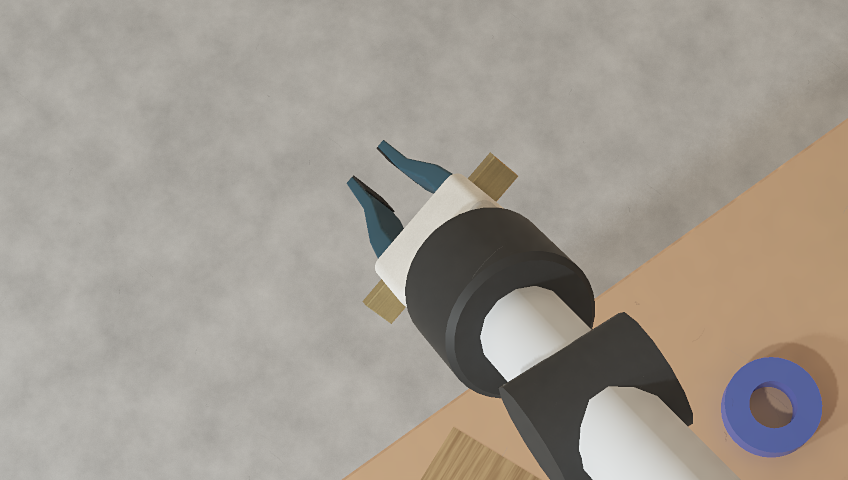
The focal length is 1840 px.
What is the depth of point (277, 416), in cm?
211.6
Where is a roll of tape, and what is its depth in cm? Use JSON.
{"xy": [781, 380], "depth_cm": 122.8}
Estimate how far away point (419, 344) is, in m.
2.14
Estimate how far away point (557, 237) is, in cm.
217.0
